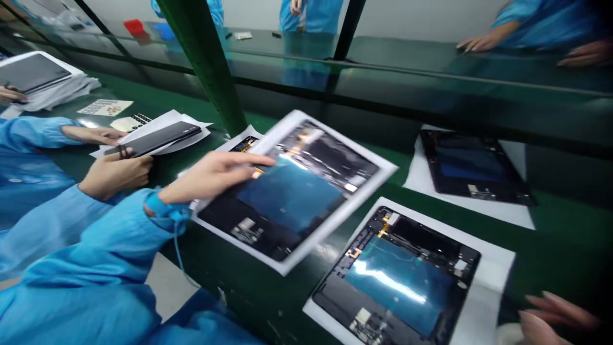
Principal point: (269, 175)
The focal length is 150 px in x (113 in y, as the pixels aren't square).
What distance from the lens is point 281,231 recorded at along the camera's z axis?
8.87 inches

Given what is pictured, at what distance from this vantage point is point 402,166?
366 millimetres

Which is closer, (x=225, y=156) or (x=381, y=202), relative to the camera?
(x=225, y=156)

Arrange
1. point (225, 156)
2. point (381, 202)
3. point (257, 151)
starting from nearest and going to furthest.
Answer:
point (225, 156) → point (257, 151) → point (381, 202)

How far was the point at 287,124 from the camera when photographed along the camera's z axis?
8.55 inches

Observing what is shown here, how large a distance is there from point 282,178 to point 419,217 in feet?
0.916

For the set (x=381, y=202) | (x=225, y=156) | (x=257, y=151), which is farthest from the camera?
(x=381, y=202)

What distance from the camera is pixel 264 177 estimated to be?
0.730 ft

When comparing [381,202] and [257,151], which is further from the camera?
[381,202]

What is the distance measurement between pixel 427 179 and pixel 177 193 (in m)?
0.471

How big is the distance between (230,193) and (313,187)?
121 mm

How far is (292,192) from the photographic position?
226 mm

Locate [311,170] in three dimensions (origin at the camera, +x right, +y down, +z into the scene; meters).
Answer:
(0.061, -0.009, 0.225)

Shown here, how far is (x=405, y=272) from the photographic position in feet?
0.782

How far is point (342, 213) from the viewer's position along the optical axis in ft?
0.757

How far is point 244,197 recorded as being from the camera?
226 mm

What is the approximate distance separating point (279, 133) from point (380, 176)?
175mm

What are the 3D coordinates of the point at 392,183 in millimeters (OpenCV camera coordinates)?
(267, 23, 334)

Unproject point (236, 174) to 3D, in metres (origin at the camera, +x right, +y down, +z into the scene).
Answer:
(-0.040, -0.001, 0.191)

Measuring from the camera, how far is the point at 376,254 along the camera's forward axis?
25.7cm

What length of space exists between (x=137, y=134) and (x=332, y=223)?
0.579 m

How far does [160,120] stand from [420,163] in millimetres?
716
